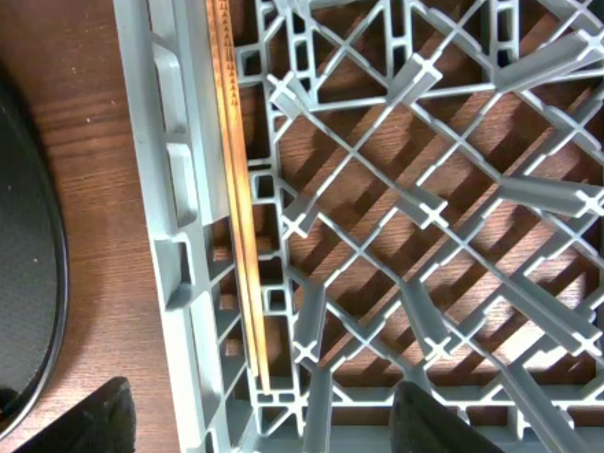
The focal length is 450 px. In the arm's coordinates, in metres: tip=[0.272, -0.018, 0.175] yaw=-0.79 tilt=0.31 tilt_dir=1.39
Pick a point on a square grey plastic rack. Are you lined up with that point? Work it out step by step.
Square grey plastic rack: pixel (164, 240)
Where the gripper would land: (310, 245)
Offset right in the image ≈ -0.055 m
Offset up in the image ≈ 0.018 m
Image right, in the arm's axes = (cos(yaw), sin(yaw)) = (cos(-0.79), sin(-0.79)) = (0.704, -0.710)
Image up, in the arm's axes = (-sin(yaw), cos(yaw)) = (0.710, 0.704)
Move = offset right × image right + offset up × image up = -0.055 × (0.704, -0.710) + 0.018 × (0.710, 0.704) = (-0.026, 0.052) m
Target = tip + move = (0.272, -0.018) + (-0.026, 0.052) = (0.246, 0.034) m
Length of the move = √((-0.026)² + 0.052²) = 0.058 m
Lined up (within 0.02 m)? 0.058 ≥ 0.02, so no
